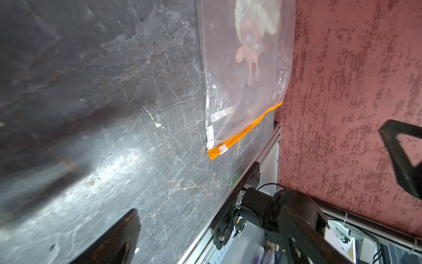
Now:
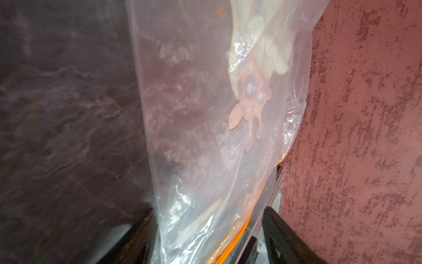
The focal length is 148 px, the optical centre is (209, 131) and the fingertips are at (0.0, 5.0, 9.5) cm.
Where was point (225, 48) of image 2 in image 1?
[232, 6]
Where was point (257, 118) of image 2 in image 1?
[254, 63]
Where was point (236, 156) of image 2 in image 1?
[240, 85]
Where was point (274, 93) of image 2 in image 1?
[267, 48]
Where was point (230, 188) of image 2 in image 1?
[238, 102]
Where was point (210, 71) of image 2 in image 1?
[224, 19]
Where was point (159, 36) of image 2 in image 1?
out of view
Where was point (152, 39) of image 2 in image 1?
out of view
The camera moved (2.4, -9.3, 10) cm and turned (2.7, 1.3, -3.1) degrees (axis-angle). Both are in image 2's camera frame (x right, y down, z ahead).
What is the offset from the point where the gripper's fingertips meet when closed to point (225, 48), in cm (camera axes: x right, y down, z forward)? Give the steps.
Match in image 1: (232, 6)
Lens distortion: small, but non-square pixels can throw off triangulation
Depth ≈ 12.5 cm
Right of the camera ≈ 1.4 cm
Down from the camera ≈ -6.5 cm
From the fingertips = (right, down, depth) - fingertips = (1.4, -6.5, 12.5) - (0.0, 5.0, 9.5) = (1.4, -11.5, 3.0) cm
Between the fingers? no
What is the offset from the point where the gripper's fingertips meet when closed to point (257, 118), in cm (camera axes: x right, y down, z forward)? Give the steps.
Match in image 1: (254, 63)
Lens distortion: small, but non-square pixels can throw off triangulation
Depth ≈ 20.3 cm
Right of the camera = (x - centre x) × depth / focal length = (257 - 209) × 20.3 / 148 = 6.6 cm
Down from the camera = (y - centre y) × depth / focal length = (118 - 131) × 20.3 / 148 = -1.8 cm
From the fingertips = (right, down, depth) - fingertips = (6.6, -1.8, 20.3) - (0.0, 5.0, 9.5) = (6.6, -6.8, 10.8) cm
Between the fingers? no
